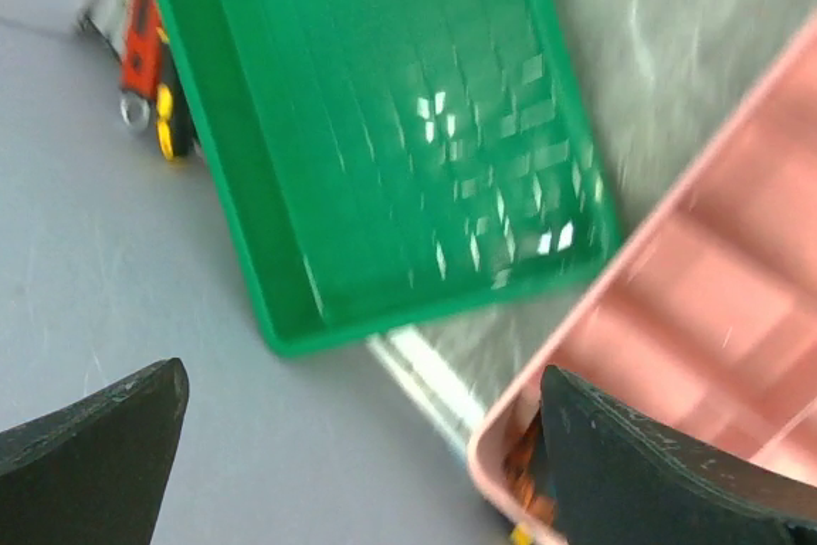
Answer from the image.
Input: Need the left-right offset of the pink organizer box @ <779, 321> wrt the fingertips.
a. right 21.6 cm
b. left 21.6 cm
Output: a. right 21.6 cm
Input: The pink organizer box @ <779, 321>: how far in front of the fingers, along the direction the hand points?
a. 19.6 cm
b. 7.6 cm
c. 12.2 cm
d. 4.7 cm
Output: c. 12.2 cm
